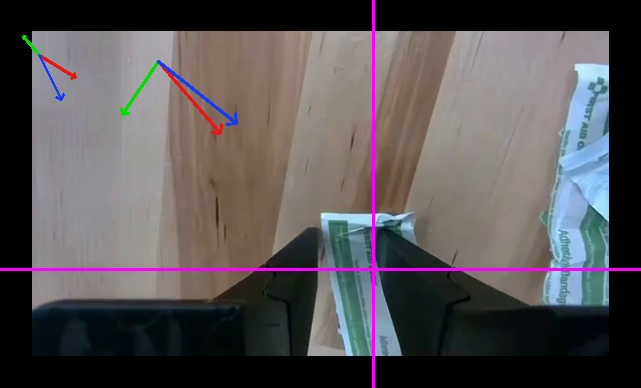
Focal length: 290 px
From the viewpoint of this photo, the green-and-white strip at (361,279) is 10.1 cm away.
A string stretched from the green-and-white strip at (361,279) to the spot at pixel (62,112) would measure 11.1 cm.
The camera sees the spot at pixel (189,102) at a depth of 8.9 cm.
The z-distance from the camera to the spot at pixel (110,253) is 10.2 cm.
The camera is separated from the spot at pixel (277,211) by 9.7 cm.
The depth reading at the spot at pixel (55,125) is 9.2 cm.
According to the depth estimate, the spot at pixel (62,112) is 9.1 cm from the camera.
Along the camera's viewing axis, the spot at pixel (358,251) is 9.8 cm out.
